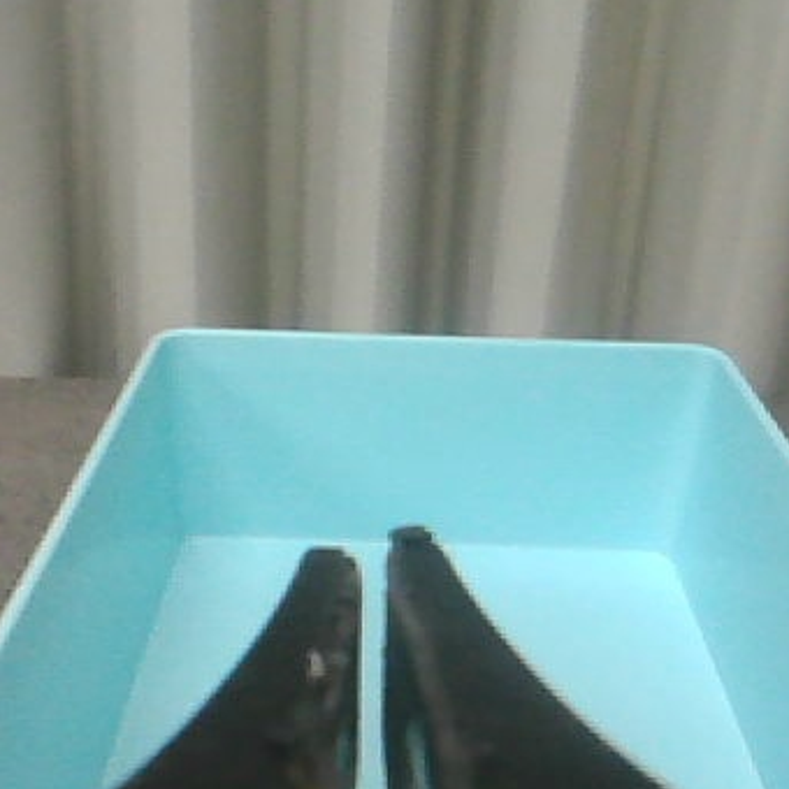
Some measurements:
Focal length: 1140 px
Q1. Along the direction of approach, how far does the large light turquoise-blue rectangular box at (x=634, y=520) lie ahead of the tips? Use a full sentence.
A1. Along the tool axis, the large light turquoise-blue rectangular box sits beyond the tool tip by 34 centimetres.

Q2. Check whether the large light turquoise-blue rectangular box lies right of the TCP. Write 1 for yes and 0 for no.
A2. 1

